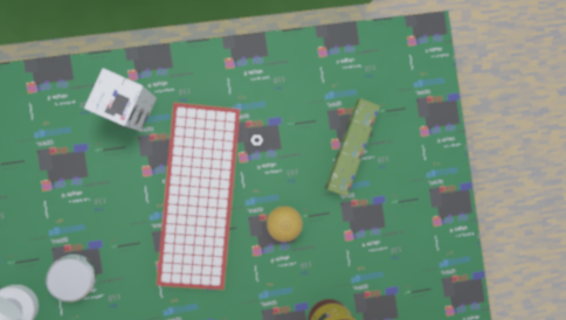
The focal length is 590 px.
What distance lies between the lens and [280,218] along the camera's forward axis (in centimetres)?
113.4

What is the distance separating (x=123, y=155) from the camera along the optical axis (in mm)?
1166

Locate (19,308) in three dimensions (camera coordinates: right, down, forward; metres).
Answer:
(-0.480, 0.272, 1.098)

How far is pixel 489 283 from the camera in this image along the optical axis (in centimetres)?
188.8

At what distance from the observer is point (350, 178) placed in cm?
116.8

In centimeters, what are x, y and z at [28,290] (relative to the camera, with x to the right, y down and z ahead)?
(-48.0, 24.7, 113.9)

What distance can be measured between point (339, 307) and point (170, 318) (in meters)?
0.334

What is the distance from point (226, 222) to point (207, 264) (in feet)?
0.293

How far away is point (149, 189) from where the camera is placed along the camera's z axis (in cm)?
117.1

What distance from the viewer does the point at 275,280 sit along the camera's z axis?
1194mm

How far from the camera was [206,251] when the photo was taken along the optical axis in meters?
1.164

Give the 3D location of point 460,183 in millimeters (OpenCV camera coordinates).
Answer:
(373, 50, 1230)

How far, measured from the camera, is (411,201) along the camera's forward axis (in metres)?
1.220

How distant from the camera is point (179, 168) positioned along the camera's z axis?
1159mm
